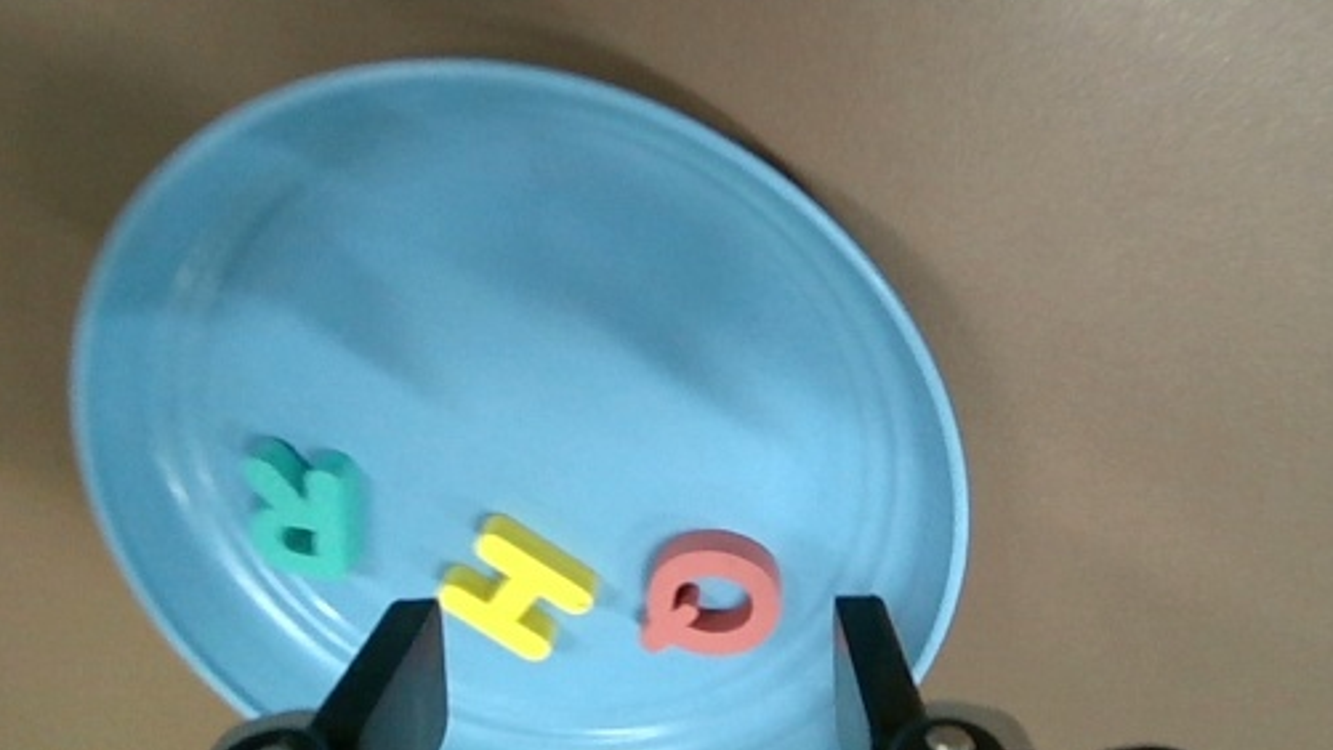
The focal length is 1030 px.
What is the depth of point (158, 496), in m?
0.240
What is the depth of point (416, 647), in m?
0.142
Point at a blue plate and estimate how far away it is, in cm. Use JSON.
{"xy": [506, 285], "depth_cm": 22.3}
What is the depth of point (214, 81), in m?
0.219
